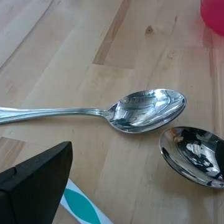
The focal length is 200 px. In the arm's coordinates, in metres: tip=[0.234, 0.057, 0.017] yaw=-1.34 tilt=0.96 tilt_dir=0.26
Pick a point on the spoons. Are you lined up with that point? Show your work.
Spoons: at (81, 112)
Going straight down, the gripper lands at: (142, 173)
Offset right in the picture ≈ -0.049 m
Offset up in the picture ≈ 0.050 m
Picture right, in the arm's axes = (cos(yaw), sin(yaw)) = (cos(-1.34), sin(-1.34)) = (0.229, -0.973)
Picture up, in the arm's axes = (-sin(yaw), cos(yaw)) = (0.973, 0.229)
Move = offset right × picture right + offset up × picture up = -0.049 × (0.229, -0.973) + 0.050 × (0.973, 0.229) = (0.037, 0.059) m
Target = tip + move = (0.234, 0.057) + (0.037, 0.059) = (0.271, 0.116) m
Length of the move = √(0.037² + 0.059²) = 0.070 m
Lined up (within 0.02 m)? 0.070 ≥ 0.02, so no
